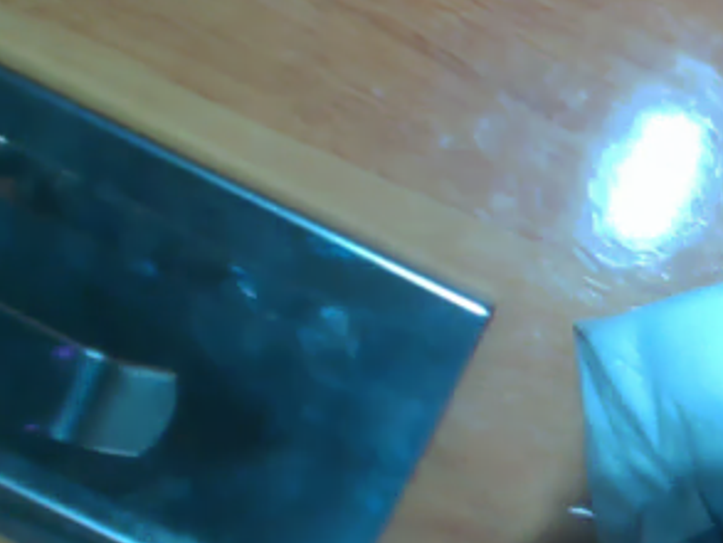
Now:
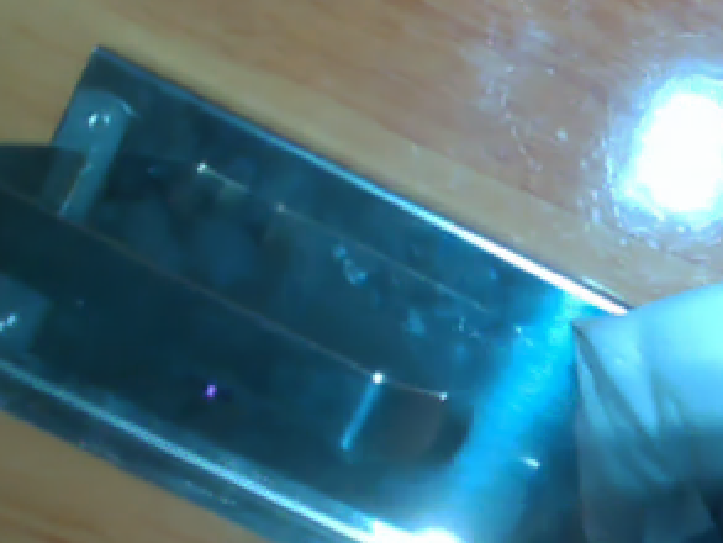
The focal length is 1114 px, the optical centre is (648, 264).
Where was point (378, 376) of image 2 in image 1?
[93, 352]
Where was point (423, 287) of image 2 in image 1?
[212, 264]
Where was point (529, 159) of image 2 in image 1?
[339, 119]
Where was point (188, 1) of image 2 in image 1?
out of view
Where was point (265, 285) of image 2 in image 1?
[29, 260]
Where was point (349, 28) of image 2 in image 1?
out of view
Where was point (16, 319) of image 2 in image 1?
out of view
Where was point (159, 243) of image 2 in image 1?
out of view
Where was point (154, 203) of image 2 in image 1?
out of view
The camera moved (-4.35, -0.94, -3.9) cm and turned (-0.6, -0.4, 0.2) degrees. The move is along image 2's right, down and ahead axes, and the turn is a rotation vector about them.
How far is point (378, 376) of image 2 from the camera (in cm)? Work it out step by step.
Same point in image 1: (93, 352)
Lens distortion: small
Corrected for the turn = (93, 352) rotated by (0.6, 0.4, -0.2) degrees = (103, 342)
Parallax in x = 103 − 378 = -275 px
Pixels from centre = 103 − 648 = -545 px
Depth = (focal length × move right − pixels from centre × move ahead) ÷ parallax = (1114 × (-4.35) − (-545) × (-3.9)) ÷ (-275) = (-4845.9 − 2125.5) ÷ (-275) = -6971.4 ÷ (-275) = 25.4 cm
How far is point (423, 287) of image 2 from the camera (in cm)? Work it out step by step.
Same point in image 1: (212, 264)
Lens distortion: small
Corrected for the turn = (212, 264) rotated by (0.6, 0.4, -0.2) degrees = (221, 254)
Parallax in x = 221 − 423 = -202 px
Pixels from centre = 221 − 648 = -427 px
Depth = (focal length × move right − pixels from centre × move ahead) ÷ parallax = (1114 × (-4.35) − (-427) × (-3.9)) ÷ (-202) = (-4845.9 − 1665.3) ÷ (-202) = -6511.2 ÷ (-202) = 32.2 cm
